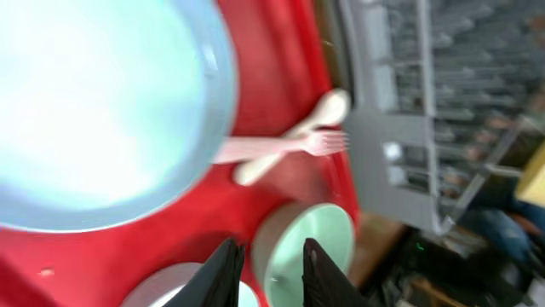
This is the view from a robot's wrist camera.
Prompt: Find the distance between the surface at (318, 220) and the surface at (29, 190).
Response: 25.3 cm

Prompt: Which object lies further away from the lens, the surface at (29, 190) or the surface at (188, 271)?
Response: The surface at (188, 271)

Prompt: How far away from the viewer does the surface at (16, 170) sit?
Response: 15.6 cm

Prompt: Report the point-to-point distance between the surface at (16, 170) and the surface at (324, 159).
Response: 26.0 cm

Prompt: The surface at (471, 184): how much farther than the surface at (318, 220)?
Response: 5.7 cm

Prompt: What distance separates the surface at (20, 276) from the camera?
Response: 16.9 cm

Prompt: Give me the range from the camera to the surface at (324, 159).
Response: 31.7 cm

